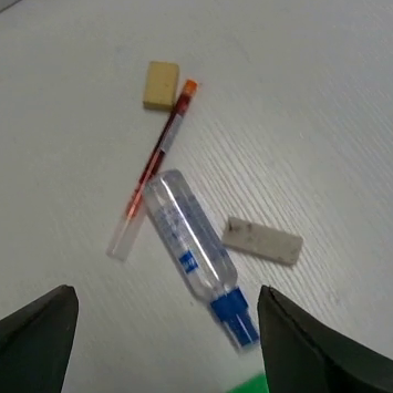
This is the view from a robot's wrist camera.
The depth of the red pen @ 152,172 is 31.8 centimeters.
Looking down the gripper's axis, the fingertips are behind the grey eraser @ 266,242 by 11.2 centimeters.
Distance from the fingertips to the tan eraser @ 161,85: 21.7 centimeters.
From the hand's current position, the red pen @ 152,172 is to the left.
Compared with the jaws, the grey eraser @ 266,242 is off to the right.
